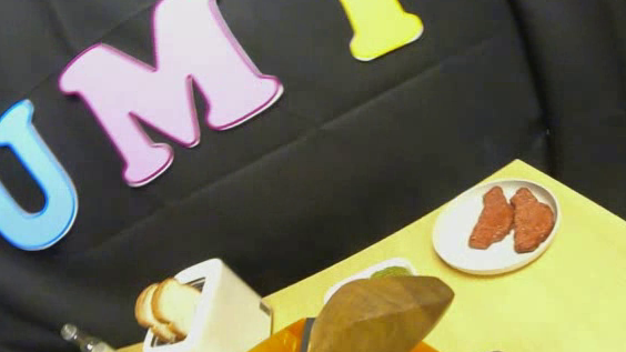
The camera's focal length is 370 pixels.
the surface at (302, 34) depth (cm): 64.6
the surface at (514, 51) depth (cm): 74.0
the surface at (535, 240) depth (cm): 42.7
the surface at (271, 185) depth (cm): 72.6
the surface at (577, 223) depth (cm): 42.1
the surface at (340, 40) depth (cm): 66.2
